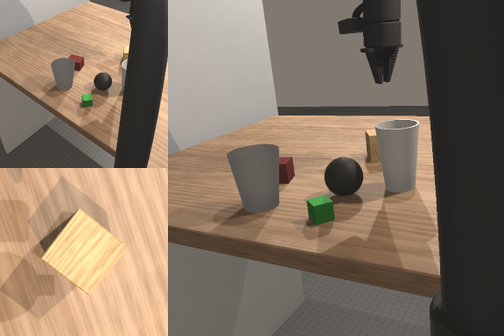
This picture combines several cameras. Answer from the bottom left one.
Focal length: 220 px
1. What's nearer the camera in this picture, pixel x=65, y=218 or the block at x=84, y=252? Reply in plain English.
The block at x=84, y=252, by the look of it.
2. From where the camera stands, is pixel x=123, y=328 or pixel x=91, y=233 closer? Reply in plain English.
pixel x=91, y=233
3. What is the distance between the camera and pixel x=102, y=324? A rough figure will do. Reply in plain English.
Depth: 26 cm.
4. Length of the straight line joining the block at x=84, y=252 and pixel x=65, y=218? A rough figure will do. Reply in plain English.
6 cm or so.
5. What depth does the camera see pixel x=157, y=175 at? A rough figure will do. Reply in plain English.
Depth: 25 cm.
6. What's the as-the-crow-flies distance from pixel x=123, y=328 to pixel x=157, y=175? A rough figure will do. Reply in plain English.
Looks like 17 cm.
